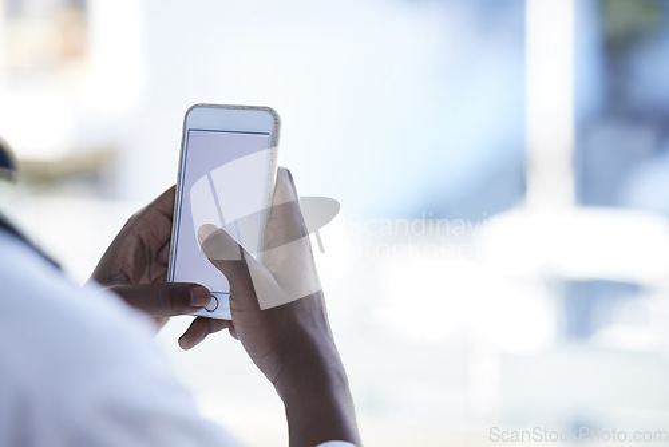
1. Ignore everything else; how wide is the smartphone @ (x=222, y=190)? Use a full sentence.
The width across the smartphone @ (x=222, y=190) works out to 0.060 m.
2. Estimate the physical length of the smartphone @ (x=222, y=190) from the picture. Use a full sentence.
Physically, the smartphone @ (x=222, y=190) is about 0.133 m in length.
